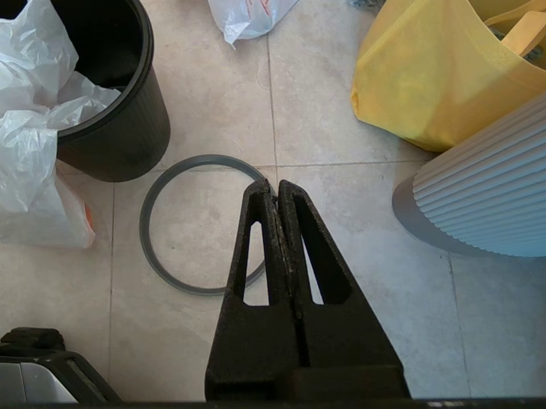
(1) What is the distance between the camera and the spot at (8,373)?
[1] 24.3 cm
[2] 85.9 cm
[3] 56.4 cm
[4] 37.0 cm
Solution: [4] 37.0 cm
(2) What's the depth of the spot at (445,239) in this frame?
[1] 36.8 cm
[2] 61.3 cm
Solution: [2] 61.3 cm
(3) Give me the range from the camera to the spot at (115,236).
[1] 62.2 cm
[2] 31.8 cm
[3] 8.4 cm
[4] 16.3 cm
Solution: [1] 62.2 cm
(4) Now find how far the spot at (8,373) is from the spot at (115,236).
[1] 18.8 cm
[2] 28.2 cm
Solution: [2] 28.2 cm
(5) What is the distance between the spot at (445,36) and the spot at (445,239), measured point to point?
[1] 31.1 cm
[2] 15.1 cm
Solution: [1] 31.1 cm
(6) Depth to the spot at (445,36), please.
[1] 14.7 cm
[2] 26.4 cm
[3] 47.4 cm
Solution: [3] 47.4 cm
